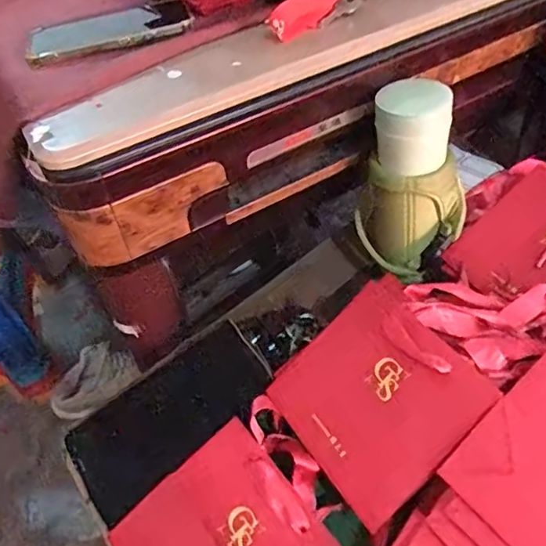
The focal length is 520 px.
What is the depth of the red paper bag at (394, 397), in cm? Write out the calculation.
Edge pixels: (321, 468), (447, 343)
Real span ≈ 14.4 cm
Span in the image = √((447 - 321)² + (468 - 343)²) = 177 px
Depth = focal length × real span / span in the image = 520 × 14.4 / 177 = 42.3 cm
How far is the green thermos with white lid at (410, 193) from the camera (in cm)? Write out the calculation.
Edge pixels: (436, 80), (400, 281)
Real span ≈ 20.6 cm
Span in the image = √((436 - 400)² + (281 - 80)²) = 204 px
Depth = focal length × real span / span in the image = 520 × 20.6 / 204 = 52.5 cm
